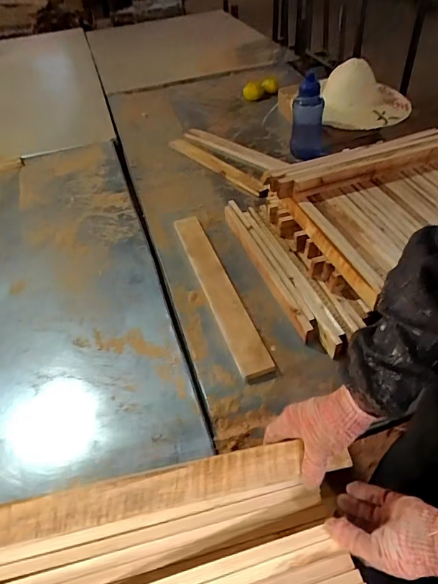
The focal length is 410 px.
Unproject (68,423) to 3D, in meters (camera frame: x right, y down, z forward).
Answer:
(-0.280, 0.244, 0.757)

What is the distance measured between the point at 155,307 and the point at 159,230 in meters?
0.328

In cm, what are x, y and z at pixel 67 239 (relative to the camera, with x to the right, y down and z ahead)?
(-41.0, -14.1, 110.8)

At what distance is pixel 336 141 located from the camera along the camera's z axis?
144.8cm

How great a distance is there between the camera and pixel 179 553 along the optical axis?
54.2cm

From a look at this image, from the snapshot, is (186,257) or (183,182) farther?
(183,182)

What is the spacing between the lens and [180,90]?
1.790 meters

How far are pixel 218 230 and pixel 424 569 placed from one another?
2.945 ft

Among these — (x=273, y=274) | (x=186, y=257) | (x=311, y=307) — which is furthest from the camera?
(x=186, y=257)

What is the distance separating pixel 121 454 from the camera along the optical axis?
69.7cm

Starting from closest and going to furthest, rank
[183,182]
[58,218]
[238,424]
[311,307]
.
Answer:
[238,424], [311,307], [58,218], [183,182]

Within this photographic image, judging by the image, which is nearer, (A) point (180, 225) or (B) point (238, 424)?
(B) point (238, 424)

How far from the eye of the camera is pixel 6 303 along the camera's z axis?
95.6 cm

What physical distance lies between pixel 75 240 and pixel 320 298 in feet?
2.194

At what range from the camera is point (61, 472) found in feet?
2.227

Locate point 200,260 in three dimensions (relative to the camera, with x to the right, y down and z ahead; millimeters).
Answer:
(-46, -80, 1035)

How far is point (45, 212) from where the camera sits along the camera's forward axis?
1209mm

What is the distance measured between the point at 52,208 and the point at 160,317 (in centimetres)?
58.6

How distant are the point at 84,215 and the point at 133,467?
30.27 inches

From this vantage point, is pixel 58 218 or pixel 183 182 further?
pixel 183 182

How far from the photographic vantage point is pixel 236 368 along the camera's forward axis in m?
0.817

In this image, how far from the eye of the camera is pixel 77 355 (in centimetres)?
85.0

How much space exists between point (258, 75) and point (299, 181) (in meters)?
1.583
